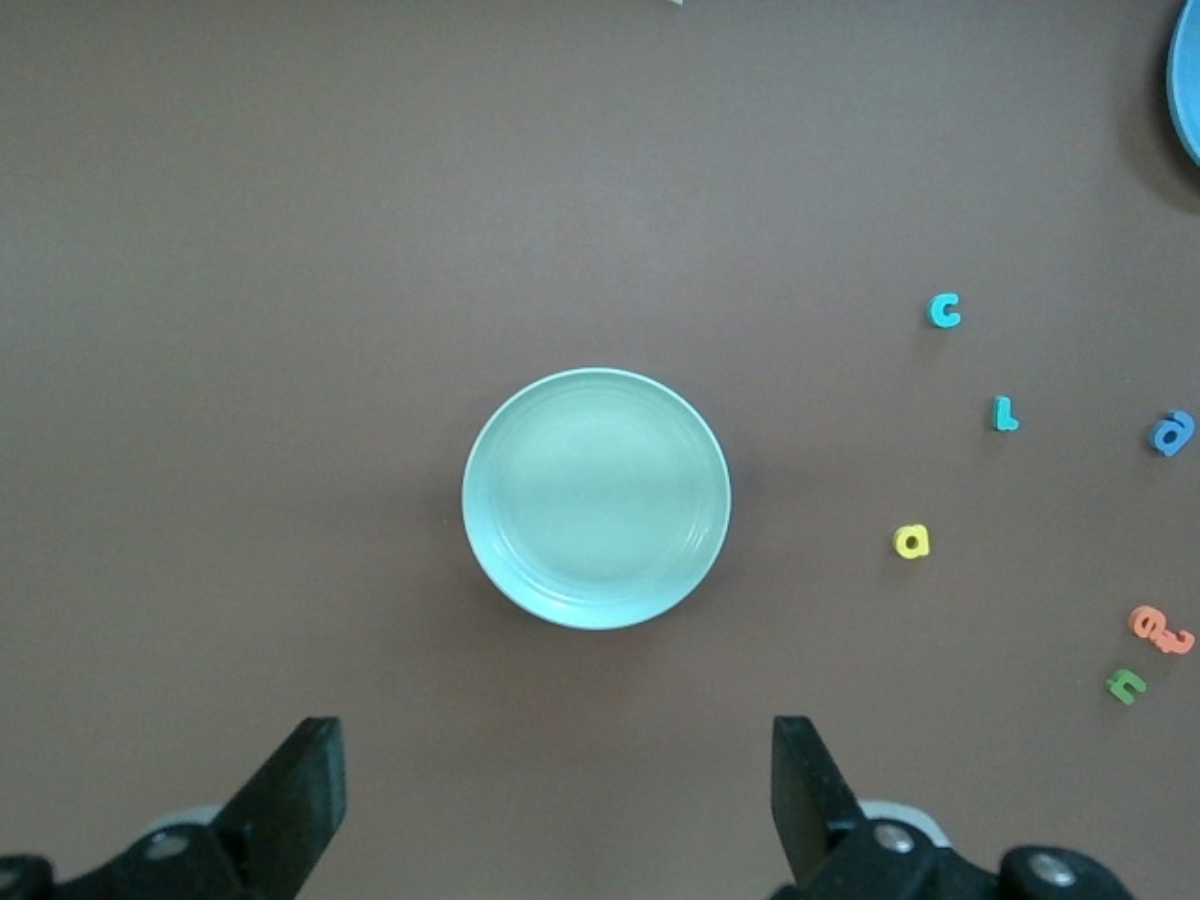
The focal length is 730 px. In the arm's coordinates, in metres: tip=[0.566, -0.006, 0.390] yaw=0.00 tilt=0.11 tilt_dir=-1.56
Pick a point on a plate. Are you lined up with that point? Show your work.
Plate: pixel (597, 477)
Spot straight below the gripper: (591, 440)
Error right in the picture ≈ 0.004 m
Error up in the picture ≈ -0.028 m
Picture right, in the arm's axes = (cos(yaw), sin(yaw)) = (cos(0.00), sin(0.00)) = (1.000, 0.000)
Picture up, in the arm's axes = (-sin(yaw), cos(yaw)) = (0.000, 1.000)
Move = error right · picture right + error up · picture up = 0.004 · (1.000, 0.000) + (-0.028) · (0.000, 1.000) = (0.004, -0.028) m
New position = tip + move = (0.566, -0.006) + (0.004, -0.028) = (0.570, -0.034) m
Length of the move = √(0.004² + (-0.028)²) = 0.028 m
Lined up (within 0.02 m)? 0.028 ≥ 0.02, so no
